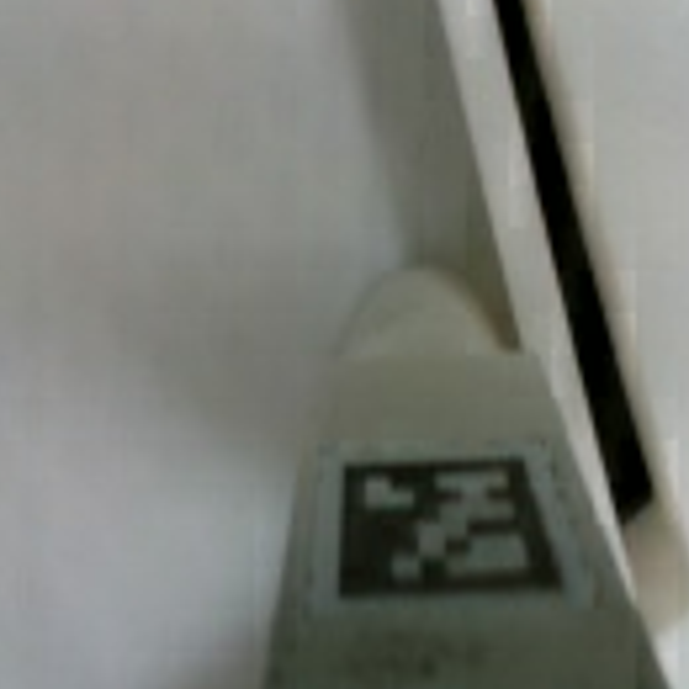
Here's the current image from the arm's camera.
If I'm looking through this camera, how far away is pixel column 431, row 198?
around 143 mm
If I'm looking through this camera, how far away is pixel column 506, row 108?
around 115 mm
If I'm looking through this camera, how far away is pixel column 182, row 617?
around 155 mm
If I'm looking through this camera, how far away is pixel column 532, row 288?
around 117 mm
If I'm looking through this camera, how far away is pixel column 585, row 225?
around 116 mm
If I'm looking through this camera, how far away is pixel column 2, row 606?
around 159 mm
